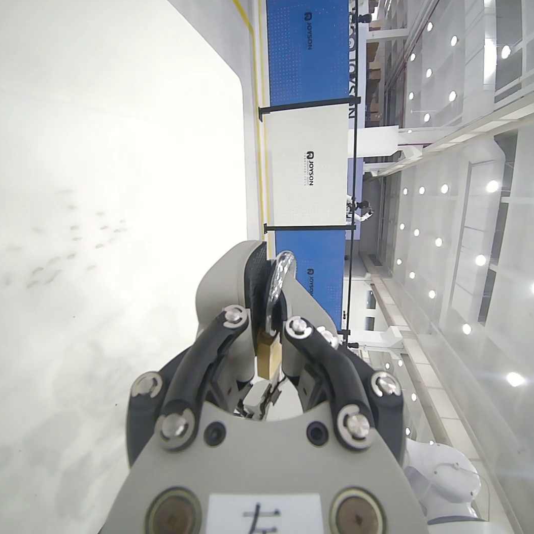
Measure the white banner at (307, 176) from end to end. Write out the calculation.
Physical span ≈ 146.7 cm
Endpoints: (306, 109), (308, 225)
Span in the image = √((308 - 306)² + (225 - 109)²) = 116 px
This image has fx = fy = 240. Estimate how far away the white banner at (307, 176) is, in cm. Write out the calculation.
Depth = focal length · physical span / span in the image = 240 · 146.7 / 116 = 303.5 cm
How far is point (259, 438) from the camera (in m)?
0.059
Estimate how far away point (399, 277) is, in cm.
662.1
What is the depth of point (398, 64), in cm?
507.3
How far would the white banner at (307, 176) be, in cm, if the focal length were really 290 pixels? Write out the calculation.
Depth = focal length · physical span / span in the image = 290 · 146.7 / 116 = 366.8 cm
